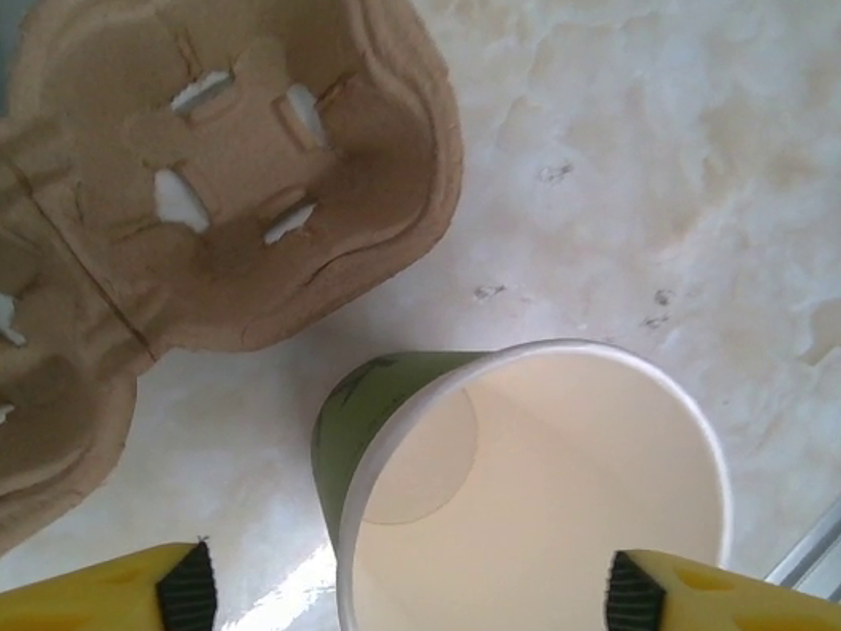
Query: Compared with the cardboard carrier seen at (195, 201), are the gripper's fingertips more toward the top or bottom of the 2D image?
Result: The gripper's fingertips are nearer the bottom of the 2D image than the cardboard carrier seen at (195, 201).
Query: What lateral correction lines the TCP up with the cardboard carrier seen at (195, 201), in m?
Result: Lining my fingers up with the cardboard carrier seen at (195, 201) takes a sideways move of 0.069 m left.
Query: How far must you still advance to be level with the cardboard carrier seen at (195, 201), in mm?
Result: Only counting the approach direction, the cardboard carrier seen at (195, 201) is forward of the fingertip plane by 129 mm.
